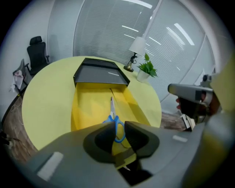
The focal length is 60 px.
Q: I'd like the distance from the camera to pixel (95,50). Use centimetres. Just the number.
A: 70.3
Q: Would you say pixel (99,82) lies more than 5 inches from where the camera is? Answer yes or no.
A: yes
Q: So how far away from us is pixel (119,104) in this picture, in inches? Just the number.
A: 8.4
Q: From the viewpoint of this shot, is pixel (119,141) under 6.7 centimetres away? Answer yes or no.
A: no
